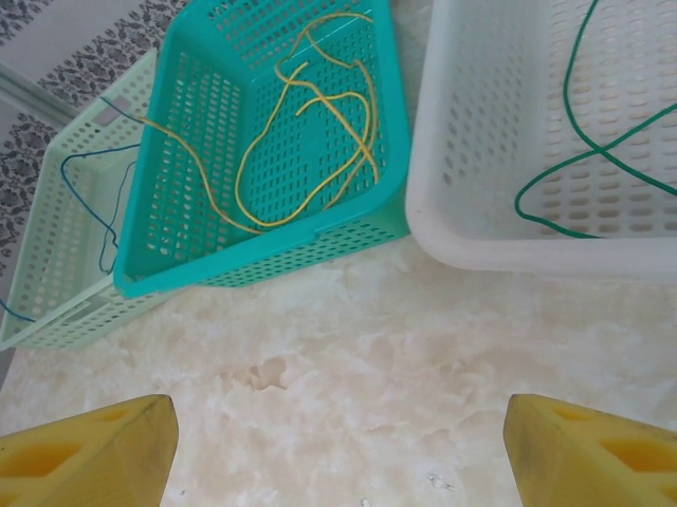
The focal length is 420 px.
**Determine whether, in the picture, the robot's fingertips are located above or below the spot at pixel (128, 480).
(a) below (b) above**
(b)

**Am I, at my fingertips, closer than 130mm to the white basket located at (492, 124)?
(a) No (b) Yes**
(a)

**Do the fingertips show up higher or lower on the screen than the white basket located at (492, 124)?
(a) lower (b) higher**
(a)

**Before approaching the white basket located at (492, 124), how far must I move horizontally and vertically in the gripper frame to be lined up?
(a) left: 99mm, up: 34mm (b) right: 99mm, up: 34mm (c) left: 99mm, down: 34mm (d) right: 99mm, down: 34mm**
(b)

